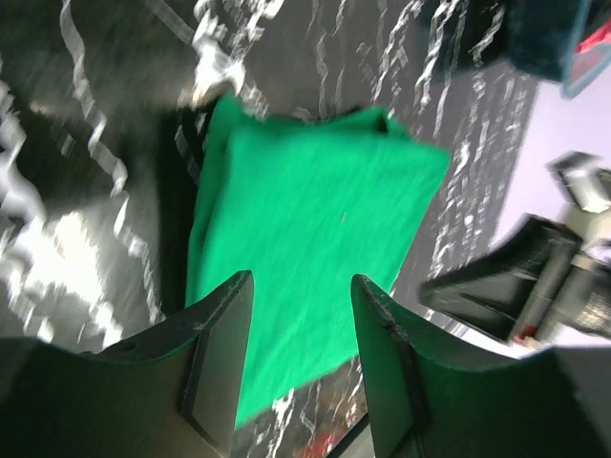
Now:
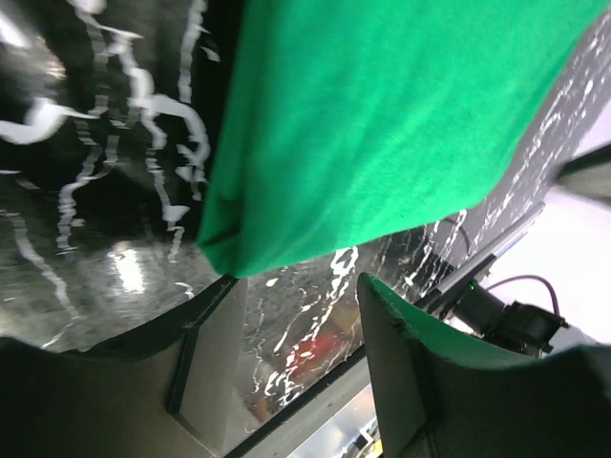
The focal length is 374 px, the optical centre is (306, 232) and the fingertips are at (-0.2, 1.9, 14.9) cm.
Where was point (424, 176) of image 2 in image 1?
[308, 355]
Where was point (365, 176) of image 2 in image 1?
[270, 363]
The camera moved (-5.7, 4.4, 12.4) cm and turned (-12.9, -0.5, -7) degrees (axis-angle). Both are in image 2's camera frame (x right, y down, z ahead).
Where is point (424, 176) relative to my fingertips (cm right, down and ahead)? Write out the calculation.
Match in image 1: (308, 355)
Lens distortion: small
Without the rotation = (308, 355) rotated by (12.9, 0.5, 7) degrees = (302, 266)
Parallax in x = 302 - 424 = -122 px
Pixels from centre = 302 - 306 = -4 px
Depth = (focal length × move right - pixels from centre × move ahead) / parallax = (374 × (-5.7) - (-4) × 12.4) / (-122) = (-2131.8 - (-49.6)) / (-122) = -2082.2 / (-122) = 17.1 cm
Right of the camera = (x - centre x) × depth / focal length = (424 - 306) × 17.1 / 374 = 5.4 cm
Down from the camera = (y - centre y) × depth / focal length = (176 - 232) × 17.1 / 374 = -2.6 cm
Offset = (right, down, depth) - fingertips = (5.4, -2.6, 17.1) - (-0.2, 1.9, 14.9) = (5.6, -4.5, 2.2) cm
If I closed now, would that point be between the fingertips? no
